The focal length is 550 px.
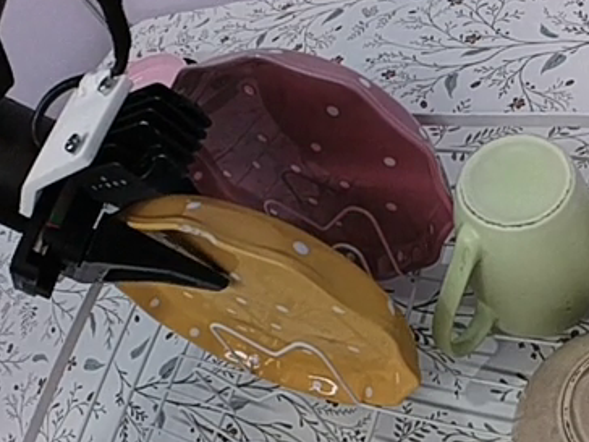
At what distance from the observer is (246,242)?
228mm

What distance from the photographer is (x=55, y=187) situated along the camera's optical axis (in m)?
0.222

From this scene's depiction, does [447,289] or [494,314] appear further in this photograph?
[494,314]

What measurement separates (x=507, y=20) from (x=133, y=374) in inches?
19.02

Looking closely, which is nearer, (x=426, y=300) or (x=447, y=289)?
(x=447, y=289)

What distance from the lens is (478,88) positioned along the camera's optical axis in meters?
0.459

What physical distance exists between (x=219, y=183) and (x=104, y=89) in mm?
201

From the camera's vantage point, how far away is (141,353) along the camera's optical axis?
46.6 centimetres

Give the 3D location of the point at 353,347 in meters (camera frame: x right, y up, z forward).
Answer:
(0.028, -0.060, 0.255)

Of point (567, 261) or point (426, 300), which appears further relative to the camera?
point (426, 300)

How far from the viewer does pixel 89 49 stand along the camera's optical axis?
92.6 cm

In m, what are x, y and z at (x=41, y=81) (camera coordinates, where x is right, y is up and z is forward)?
(-0.433, 0.244, 0.862)

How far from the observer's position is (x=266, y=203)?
37.7 centimetres

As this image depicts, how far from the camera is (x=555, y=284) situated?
24.8cm

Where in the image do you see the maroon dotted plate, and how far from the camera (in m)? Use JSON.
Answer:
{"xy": [321, 157], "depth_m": 0.324}

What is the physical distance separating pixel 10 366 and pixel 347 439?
418 millimetres

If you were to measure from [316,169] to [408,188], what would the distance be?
59mm

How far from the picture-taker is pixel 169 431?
0.406 meters
